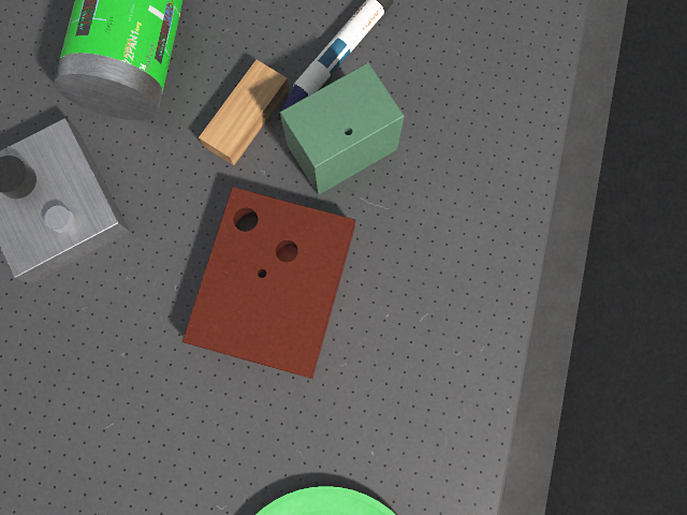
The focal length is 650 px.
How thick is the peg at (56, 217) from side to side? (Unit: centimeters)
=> Approximately 1.7 cm
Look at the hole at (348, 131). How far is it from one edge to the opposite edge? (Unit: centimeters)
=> Approximately 0.5 cm
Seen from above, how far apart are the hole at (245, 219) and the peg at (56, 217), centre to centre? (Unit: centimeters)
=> Approximately 12.5 cm
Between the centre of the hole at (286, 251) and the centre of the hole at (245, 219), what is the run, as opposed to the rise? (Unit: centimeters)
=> Approximately 3.6 cm
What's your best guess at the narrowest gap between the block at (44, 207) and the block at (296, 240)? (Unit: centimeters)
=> Approximately 6.6 cm
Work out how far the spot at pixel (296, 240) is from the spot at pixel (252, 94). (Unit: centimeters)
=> Approximately 11.5 cm
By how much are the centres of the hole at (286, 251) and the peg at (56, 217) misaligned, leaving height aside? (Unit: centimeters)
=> Approximately 15.4 cm
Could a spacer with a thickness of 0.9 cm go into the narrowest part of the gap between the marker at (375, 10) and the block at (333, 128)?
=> Yes
